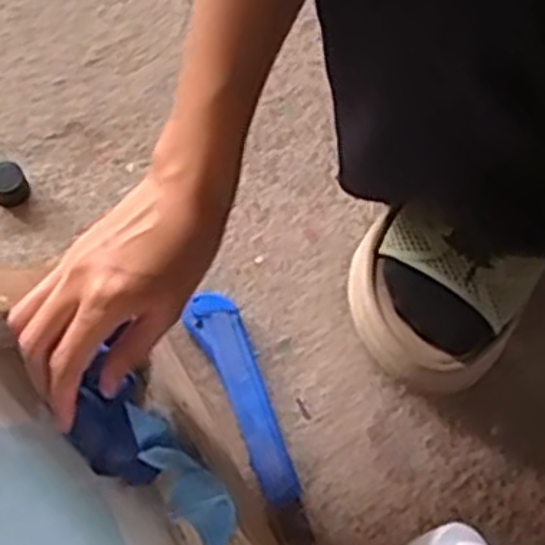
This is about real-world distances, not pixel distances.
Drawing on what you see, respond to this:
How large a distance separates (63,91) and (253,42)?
0.241 meters

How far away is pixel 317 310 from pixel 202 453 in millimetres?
126

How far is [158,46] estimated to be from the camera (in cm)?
64.2

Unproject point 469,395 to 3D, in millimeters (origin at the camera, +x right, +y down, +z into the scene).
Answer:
(119, 73, 549)

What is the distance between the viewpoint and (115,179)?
0.599m

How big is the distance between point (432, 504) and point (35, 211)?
313 mm

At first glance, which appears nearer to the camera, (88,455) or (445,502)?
(88,455)

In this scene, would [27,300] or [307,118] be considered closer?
[27,300]

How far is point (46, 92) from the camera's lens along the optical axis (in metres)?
0.628

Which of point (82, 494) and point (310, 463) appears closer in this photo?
point (82, 494)

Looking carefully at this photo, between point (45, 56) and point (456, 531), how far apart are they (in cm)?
43.1

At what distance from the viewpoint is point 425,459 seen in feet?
1.765

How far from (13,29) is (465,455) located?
43.7 centimetres

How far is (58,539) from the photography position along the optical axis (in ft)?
1.430

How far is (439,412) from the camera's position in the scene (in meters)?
0.546

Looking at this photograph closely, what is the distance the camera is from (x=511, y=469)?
53.7cm

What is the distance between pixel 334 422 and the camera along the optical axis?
21.43 inches

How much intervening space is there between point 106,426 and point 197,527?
2.92 inches

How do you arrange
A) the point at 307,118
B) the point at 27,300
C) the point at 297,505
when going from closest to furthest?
the point at 27,300, the point at 297,505, the point at 307,118

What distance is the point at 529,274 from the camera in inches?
20.84

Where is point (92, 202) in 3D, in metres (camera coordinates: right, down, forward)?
(-0.122, -0.047, 0.593)

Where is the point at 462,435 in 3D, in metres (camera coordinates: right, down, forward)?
(0.113, 0.096, 0.543)

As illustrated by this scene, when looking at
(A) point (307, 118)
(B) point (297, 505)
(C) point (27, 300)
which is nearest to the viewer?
(C) point (27, 300)
